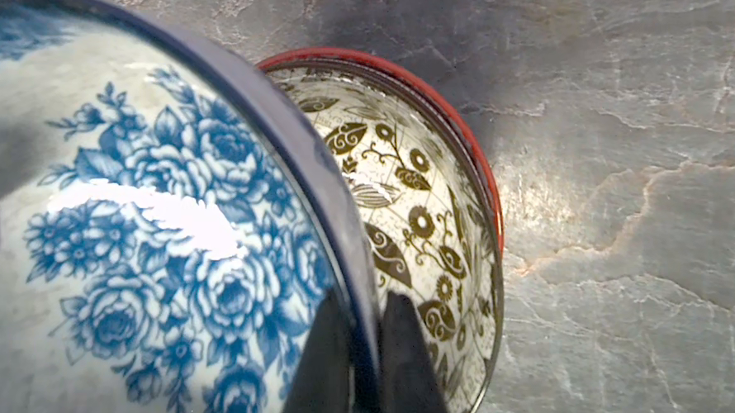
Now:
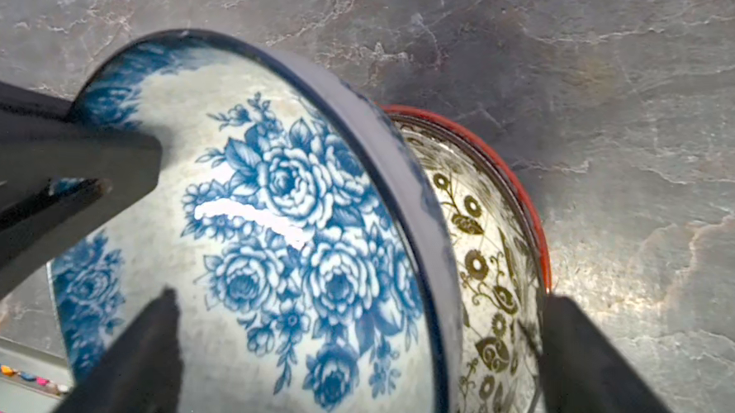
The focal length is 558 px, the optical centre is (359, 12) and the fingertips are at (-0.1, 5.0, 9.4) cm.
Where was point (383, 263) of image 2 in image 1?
[281, 256]
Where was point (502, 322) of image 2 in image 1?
[448, 285]
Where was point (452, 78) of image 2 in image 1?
[398, 11]
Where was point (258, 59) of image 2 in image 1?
[124, 24]
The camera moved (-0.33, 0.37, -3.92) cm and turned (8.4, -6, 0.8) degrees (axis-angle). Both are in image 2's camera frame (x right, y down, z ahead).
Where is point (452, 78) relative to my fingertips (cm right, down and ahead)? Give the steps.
In image 1: (398, 11)
Lens distortion: small, but non-square pixels can throw off triangulation
Depth by eye ≈ 27.8 cm
Right of the camera ≈ 4.6 cm
Down from the camera ≈ 3.1 cm
Offset = (right, down, depth) - fingertips = (4.6, 3.1, 27.8) - (-0.1, 5.0, 9.4) = (4.7, -1.9, 18.4) cm
Would closing now pinch that exact spot? no
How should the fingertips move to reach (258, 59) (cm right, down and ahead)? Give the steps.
In image 1: (124, 24)
Lens distortion: small
With the camera's turn undone = (124, 24) rotated by (-8.4, 6, -0.8) degrees = (188, 108)
Disparity in x = 188 - 258 = -70 px
Pixels from centre = 188 - 359 = -171 px
Depth = (focal length × move right - pixels from centre × move ahead) / disparity = (558 × (-0.33) - (-171) × (-3.92)) / (-70) = (-184.14 - 670.32) / (-70) = -854.46 / (-70) = 12.2 cm
Right of the camera = (x - centre x) × depth / focal length = (258 - 359) × 12.2 / 558 = -2.2 cm
Down from the camera = (y - centre y) × depth / focal length = (59 - 12) × 12.2 / 558 = 1.0 cm
Offset = (right, down, depth) - fingertips = (-2.2, 1.0, 12.2) - (-0.1, 5.0, 9.4) = (-2.1, -4.0, 2.8) cm
Would closing now pinch that exact spot? no
